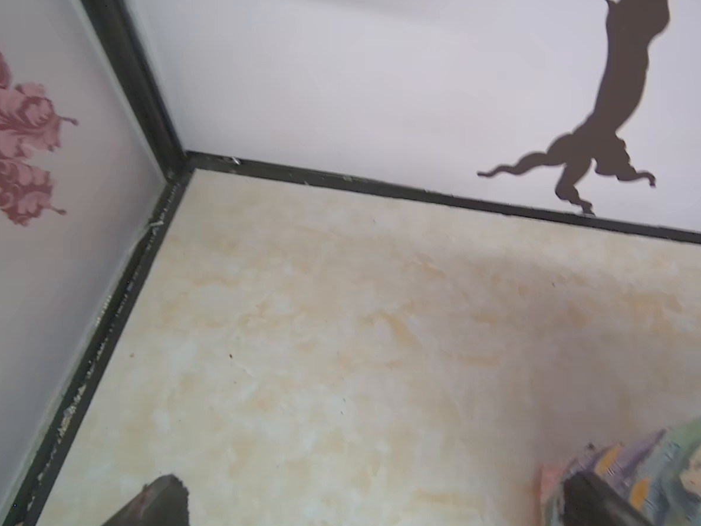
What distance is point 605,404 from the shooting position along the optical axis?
1.423 feet

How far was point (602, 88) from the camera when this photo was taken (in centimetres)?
46.4

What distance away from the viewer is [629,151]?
1.707 feet

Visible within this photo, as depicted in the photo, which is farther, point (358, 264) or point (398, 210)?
point (398, 210)

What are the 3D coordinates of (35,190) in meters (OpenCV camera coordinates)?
(-0.309, -0.065, 0.410)

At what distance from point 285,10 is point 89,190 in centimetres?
29.6

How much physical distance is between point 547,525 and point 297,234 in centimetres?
41.5

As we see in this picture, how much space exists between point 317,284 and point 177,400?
196 millimetres

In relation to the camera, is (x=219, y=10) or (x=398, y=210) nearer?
(x=219, y=10)

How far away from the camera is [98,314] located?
515 mm

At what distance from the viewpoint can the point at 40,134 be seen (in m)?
0.408

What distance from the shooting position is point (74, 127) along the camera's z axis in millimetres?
448

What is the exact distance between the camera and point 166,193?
61.2cm

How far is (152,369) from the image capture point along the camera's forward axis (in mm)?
442

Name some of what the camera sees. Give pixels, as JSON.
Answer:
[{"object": "bag", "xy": [657, 477]}]

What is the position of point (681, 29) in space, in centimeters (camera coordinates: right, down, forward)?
(35.1, -23.0, 40.6)

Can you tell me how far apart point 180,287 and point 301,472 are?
0.252 metres
